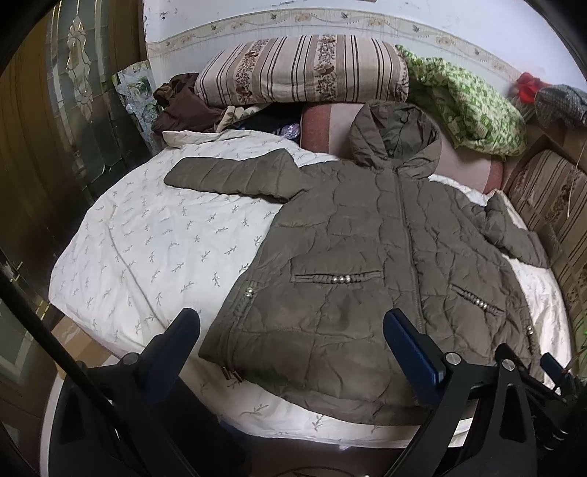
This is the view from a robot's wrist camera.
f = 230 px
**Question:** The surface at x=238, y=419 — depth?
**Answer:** approximately 21.4 cm

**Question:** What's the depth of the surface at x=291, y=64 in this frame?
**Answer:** approximately 57.2 cm

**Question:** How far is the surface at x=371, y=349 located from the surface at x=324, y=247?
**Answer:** approximately 17.8 cm

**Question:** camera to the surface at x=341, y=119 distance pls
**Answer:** approximately 64.5 cm

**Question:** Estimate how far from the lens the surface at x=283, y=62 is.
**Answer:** approximately 57.8 cm

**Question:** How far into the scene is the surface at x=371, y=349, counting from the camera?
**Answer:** approximately 22.6 cm

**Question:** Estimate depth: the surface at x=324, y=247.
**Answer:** approximately 35.6 cm

